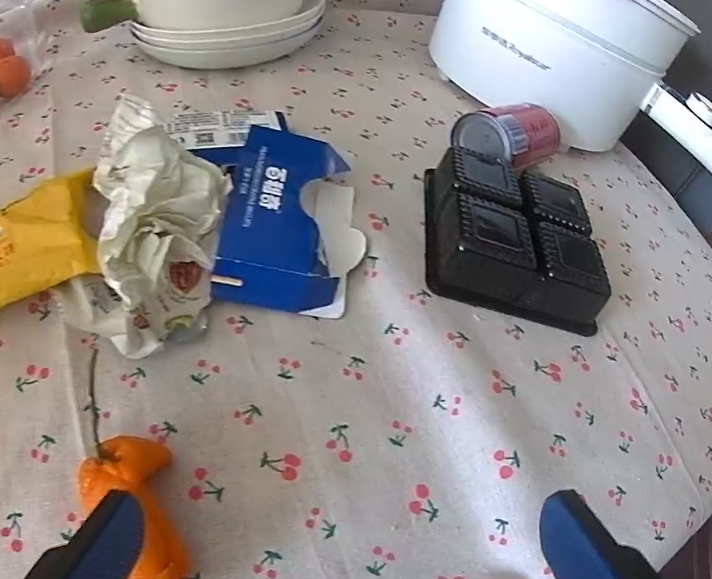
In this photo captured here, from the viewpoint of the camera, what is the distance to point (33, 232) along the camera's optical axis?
0.202m

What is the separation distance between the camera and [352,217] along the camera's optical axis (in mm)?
284

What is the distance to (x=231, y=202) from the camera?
0.237 metres

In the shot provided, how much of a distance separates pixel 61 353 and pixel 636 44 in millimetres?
449

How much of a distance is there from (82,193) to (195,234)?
0.253ft

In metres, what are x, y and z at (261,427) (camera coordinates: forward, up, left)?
(0.208, -0.060, 0.042)

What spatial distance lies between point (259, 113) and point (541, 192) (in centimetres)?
18.9

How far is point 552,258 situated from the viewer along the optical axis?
0.257 metres

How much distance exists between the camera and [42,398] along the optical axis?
0.188 meters

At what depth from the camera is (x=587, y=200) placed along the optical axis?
37.6cm

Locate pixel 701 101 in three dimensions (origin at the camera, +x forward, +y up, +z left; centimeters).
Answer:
(34.1, 18.3, -30.9)

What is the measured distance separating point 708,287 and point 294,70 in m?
0.404

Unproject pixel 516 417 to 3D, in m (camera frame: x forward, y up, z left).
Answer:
(0.223, -0.060, -0.078)

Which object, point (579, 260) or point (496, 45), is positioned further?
point (496, 45)

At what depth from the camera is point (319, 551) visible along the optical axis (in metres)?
0.180

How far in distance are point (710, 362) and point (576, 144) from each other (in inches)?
8.71

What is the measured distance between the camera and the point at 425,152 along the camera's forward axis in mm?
351

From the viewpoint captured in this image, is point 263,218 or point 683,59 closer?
point 263,218

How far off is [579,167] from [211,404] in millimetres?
377

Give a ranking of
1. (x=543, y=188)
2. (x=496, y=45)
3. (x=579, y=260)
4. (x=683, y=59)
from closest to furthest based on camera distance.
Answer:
(x=579, y=260) → (x=543, y=188) → (x=496, y=45) → (x=683, y=59)

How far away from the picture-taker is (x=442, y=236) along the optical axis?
0.268 m

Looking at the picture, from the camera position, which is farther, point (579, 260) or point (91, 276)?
point (579, 260)

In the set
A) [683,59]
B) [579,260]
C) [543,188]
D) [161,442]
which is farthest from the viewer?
[683,59]
